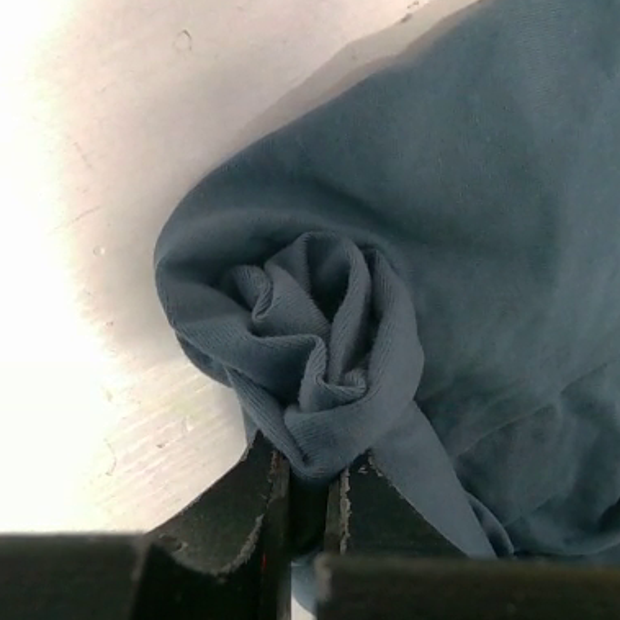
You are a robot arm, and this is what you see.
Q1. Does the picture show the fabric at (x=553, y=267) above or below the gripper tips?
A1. above

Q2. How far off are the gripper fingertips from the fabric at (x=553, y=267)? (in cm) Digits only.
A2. 7.9

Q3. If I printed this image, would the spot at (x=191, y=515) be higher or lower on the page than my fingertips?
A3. lower

